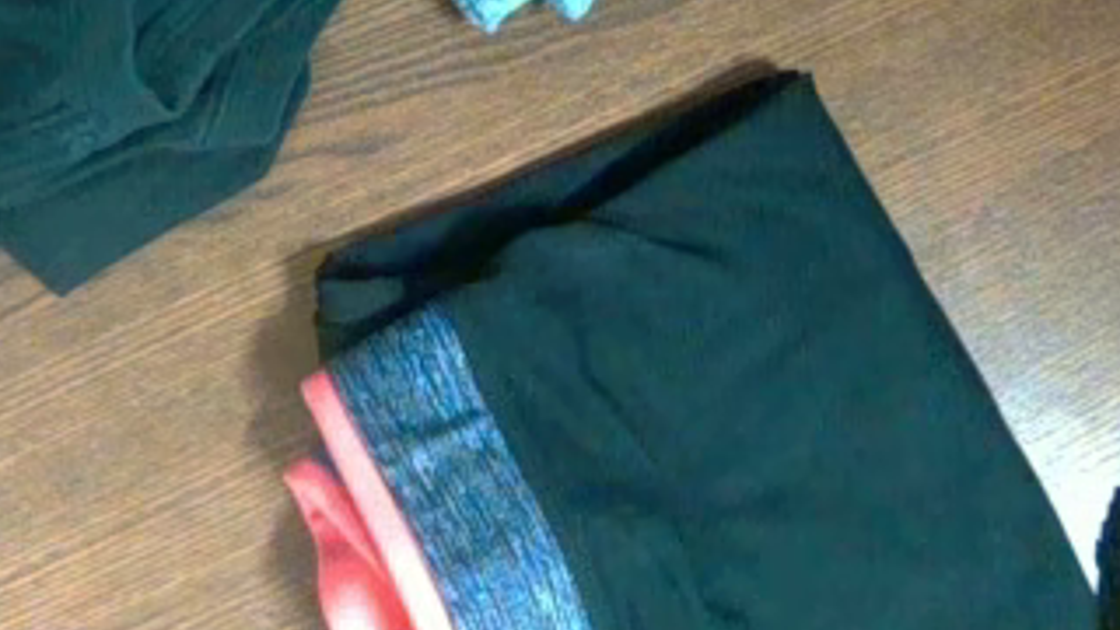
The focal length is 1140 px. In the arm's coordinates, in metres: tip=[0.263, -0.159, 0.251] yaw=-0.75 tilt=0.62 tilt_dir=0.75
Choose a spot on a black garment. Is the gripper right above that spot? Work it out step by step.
Black garment: at (733, 390)
Going straight down, the gripper lands at: (429, 444)
Gap right in the image ~ 0.090 m
Gap up in the image ~ 0.015 m
Image right, in the arm's axes = (cos(yaw), sin(yaw)) = (cos(-0.75), sin(-0.75)) = (0.732, -0.682)
Image up, in the arm's axes = (-sin(yaw), cos(yaw)) = (0.682, 0.732)
Move = gap right * image right + gap up * image up = 0.090 * (0.732, -0.682) + 0.015 * (0.682, 0.732) = (0.076, -0.050) m
New position = tip + move = (0.263, -0.159) + (0.076, -0.050) = (0.339, -0.209) m
Length of the move = sqrt(0.076**2 + (-0.050)**2) = 0.091 m
Lined up (within 0.02 m)? 0.091 >= 0.02, so no
